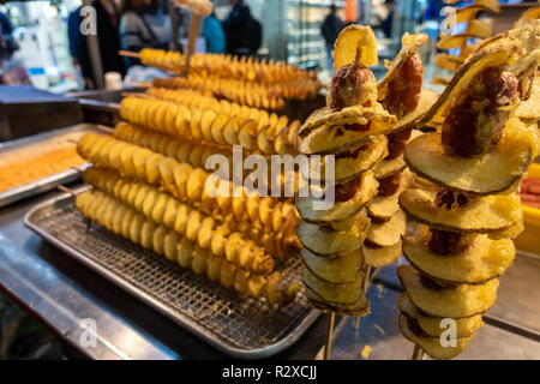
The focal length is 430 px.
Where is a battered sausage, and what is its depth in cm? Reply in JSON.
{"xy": [479, 113], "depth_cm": 24.6}
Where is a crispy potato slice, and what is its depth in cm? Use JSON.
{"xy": [473, 168], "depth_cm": 25.6}
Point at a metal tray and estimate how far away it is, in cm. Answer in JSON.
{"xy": [175, 286], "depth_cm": 58.4}
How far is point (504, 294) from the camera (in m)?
0.553
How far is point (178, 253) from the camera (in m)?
0.588
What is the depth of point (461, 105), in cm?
25.4
